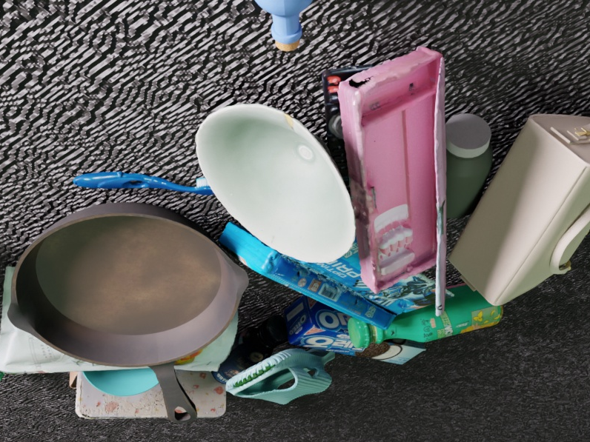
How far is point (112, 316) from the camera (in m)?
0.75
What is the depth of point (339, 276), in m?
0.74
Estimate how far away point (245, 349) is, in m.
0.95
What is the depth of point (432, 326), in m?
0.90
